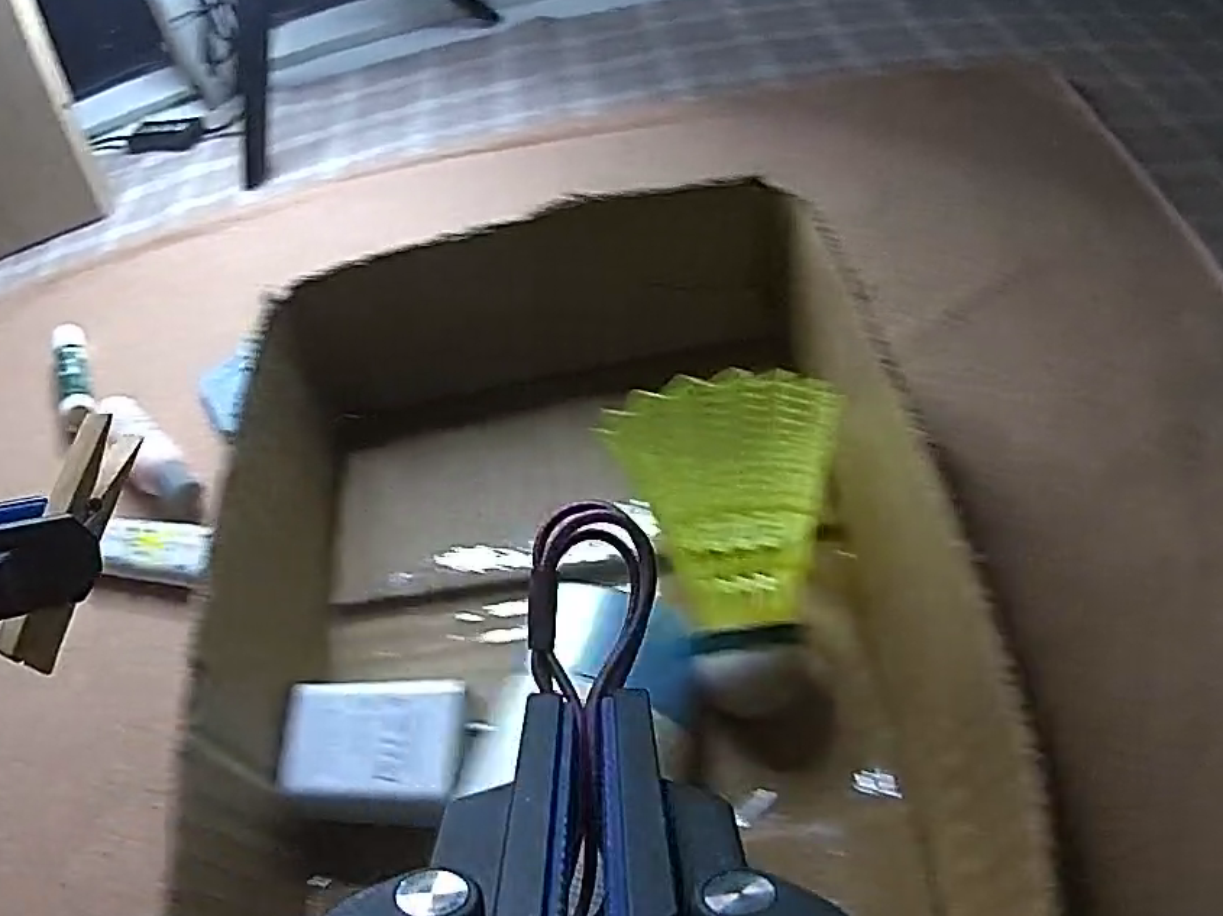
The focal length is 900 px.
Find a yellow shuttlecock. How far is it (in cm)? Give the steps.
Location: (728, 459)
Opposite edges: (716, 377), (745, 629)
Apparent span = sqrt((745 - 716)**2 + (629 - 377)**2) = 254 px
Real span ~ 6.0 cm
Depth = focal length * real span / apparent span = 900 * 6.0 / 254 = 21.3 cm
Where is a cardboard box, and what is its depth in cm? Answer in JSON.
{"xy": [423, 407], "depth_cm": 30.2}
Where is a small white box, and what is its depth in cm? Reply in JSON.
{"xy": [366, 753], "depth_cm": 20.8}
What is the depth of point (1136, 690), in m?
0.20
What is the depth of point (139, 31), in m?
0.52
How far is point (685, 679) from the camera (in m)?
0.21
